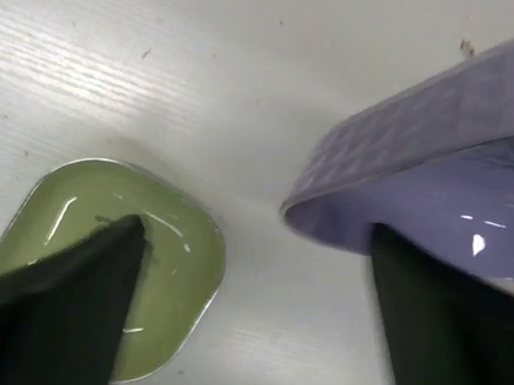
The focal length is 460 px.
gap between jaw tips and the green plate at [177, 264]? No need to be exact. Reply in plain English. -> The fingertips are 22 cm from the green plate at [177, 264].
